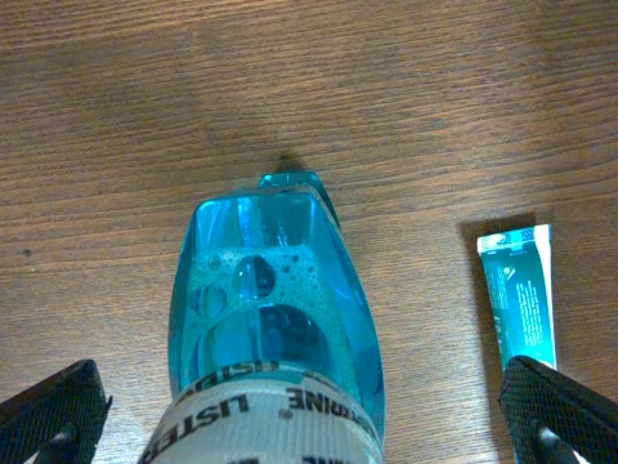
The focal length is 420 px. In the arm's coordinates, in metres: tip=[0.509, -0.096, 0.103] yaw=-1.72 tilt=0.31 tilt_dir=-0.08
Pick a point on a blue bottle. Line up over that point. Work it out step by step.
Blue bottle: at (271, 307)
Where the gripper would land: (303, 377)
Offset right in the picture ≈ -0.007 m
Offset up in the picture ≈ 0.015 m
Picture right, in the arm's axes = (cos(yaw), sin(yaw)) = (cos(-1.72), sin(-1.72)) = (-0.149, -0.989)
Picture up, in the arm's axes = (-sin(yaw), cos(yaw)) = (0.989, -0.149)
Move = offset right × picture right + offset up × picture up = -0.007 × (-0.149, -0.989) + 0.015 × (0.989, -0.149) = (0.016, 0.005) m
Goal = tip + move = (0.509, -0.096) + (0.016, 0.005) = (0.525, -0.091) m
Length of the move = √(0.016² + 0.005²) = 0.017 m
Lined up before the move (within 0.02 m)? 0.017 < 0.02, so yes
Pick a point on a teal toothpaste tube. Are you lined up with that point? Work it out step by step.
Teal toothpaste tube: at (514, 251)
Where the gripper would land: (303, 377)
Offset right in the picture ≈ 0.094 m
Offset up in the picture ≈ 0.011 m
Picture right, in the arm's axes = (cos(yaw), sin(yaw)) = (cos(-1.72), sin(-1.72)) = (-0.149, -0.989)
Picture up, in the arm's axes = (-sin(yaw), cos(yaw)) = (0.989, -0.149)
Move = offset right × picture right + offset up × picture up = 0.094 × (-0.149, -0.989) + 0.011 × (0.989, -0.149) = (-0.003, -0.095) m
Goal = tip + move = (0.509, -0.096) + (-0.003, -0.095) = (0.506, -0.191) m
Length of the move = √((-0.003)² + (-0.095)²) = 0.095 m
Lined up (within 0.02 m)? 0.095 ≥ 0.02, so no
